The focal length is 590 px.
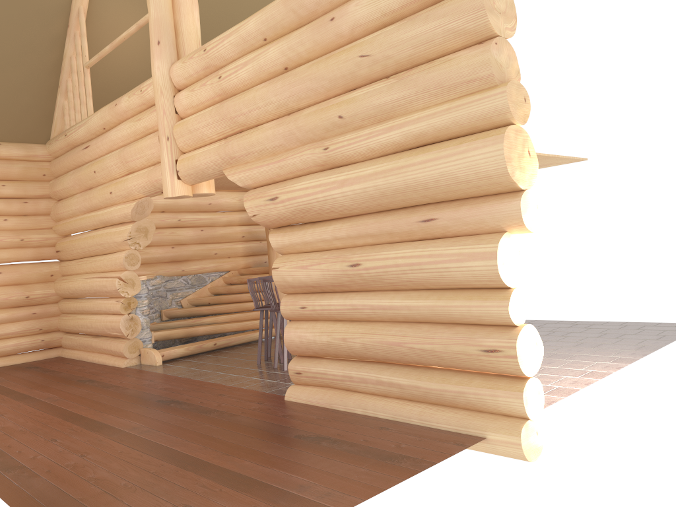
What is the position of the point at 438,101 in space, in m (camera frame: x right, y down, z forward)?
(0.86, -1.30, 5.02)

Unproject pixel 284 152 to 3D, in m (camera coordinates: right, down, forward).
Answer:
(-0.60, -1.13, 6.58)

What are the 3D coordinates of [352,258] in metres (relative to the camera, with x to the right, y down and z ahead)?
(0.15, 0.05, 5.78)

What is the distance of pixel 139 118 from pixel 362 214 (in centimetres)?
491

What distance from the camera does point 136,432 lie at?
19.0 feet

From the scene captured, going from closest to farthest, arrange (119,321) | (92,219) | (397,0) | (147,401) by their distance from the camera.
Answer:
(397,0)
(147,401)
(119,321)
(92,219)

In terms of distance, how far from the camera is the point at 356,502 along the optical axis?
3.71 meters

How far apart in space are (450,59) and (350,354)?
2.93 m

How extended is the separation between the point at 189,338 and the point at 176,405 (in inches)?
218

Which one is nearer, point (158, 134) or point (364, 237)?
point (364, 237)

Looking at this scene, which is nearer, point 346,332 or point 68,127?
point 346,332

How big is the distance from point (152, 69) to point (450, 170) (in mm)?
5364

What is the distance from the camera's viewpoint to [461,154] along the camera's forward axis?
474cm

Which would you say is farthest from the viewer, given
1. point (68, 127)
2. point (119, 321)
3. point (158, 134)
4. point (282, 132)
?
point (68, 127)

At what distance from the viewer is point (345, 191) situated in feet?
18.7

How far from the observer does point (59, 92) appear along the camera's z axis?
1160 centimetres

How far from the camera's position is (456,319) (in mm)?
4977

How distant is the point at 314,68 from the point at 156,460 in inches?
157

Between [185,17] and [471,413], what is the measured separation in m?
6.84

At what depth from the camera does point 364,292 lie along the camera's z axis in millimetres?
5817

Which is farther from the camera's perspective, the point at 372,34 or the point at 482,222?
the point at 372,34

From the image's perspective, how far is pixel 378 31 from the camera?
17.9 feet

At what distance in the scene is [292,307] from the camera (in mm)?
6522
